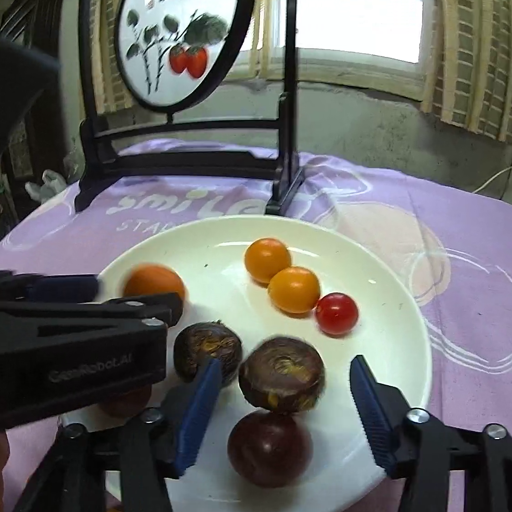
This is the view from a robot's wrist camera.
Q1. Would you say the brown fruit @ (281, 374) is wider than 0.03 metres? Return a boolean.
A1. true

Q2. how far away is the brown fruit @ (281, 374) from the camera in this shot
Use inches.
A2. Maybe 4.9 inches.

